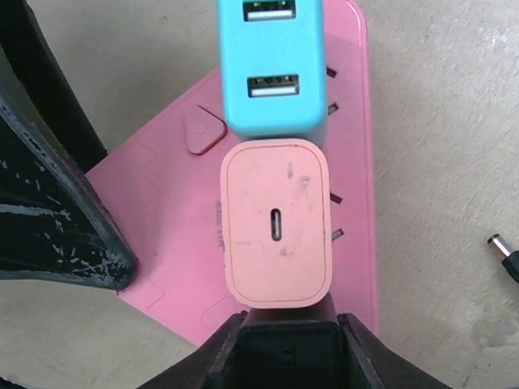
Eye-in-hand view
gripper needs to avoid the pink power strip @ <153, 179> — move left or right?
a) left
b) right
b

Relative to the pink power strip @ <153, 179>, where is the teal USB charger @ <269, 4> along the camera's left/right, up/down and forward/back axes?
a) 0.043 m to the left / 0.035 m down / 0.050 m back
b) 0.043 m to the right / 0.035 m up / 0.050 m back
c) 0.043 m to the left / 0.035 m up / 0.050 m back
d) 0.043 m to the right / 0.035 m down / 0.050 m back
b

